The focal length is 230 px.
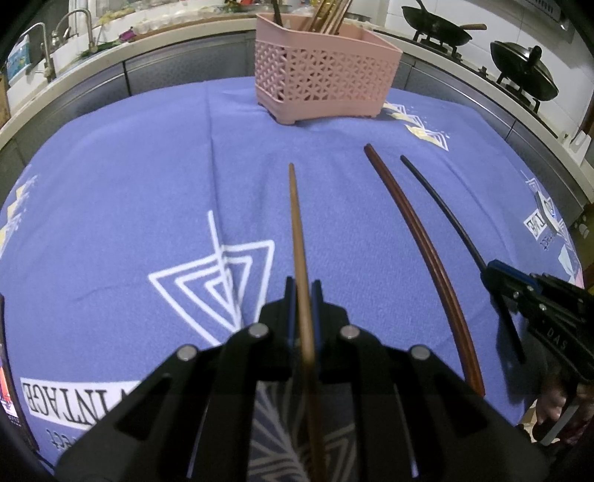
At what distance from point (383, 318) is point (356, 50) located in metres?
0.244

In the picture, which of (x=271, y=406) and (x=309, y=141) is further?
(x=309, y=141)

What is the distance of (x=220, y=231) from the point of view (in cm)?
14.1

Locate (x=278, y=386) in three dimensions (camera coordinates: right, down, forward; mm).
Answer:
(-11, 77, 98)

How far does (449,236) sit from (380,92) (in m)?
0.195

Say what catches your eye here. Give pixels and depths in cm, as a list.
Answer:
- brown chopstick (297, 223): 14.9 cm

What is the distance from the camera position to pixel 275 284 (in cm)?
12.8

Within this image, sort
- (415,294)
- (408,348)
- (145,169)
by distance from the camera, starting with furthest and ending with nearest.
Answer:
(145,169) → (415,294) → (408,348)

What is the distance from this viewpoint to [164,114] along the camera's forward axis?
0.222 meters

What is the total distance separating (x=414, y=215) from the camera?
168 mm

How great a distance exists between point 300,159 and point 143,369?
0.195 metres

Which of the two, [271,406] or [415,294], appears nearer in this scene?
[271,406]

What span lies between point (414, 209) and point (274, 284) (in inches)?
5.21

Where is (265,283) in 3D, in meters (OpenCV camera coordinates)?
(-0.020, 0.027, 0.128)

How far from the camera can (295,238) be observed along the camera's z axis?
0.461 feet

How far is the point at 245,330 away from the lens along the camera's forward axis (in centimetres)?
7.9

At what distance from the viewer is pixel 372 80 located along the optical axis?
21.5 centimetres

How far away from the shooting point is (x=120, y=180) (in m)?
0.154
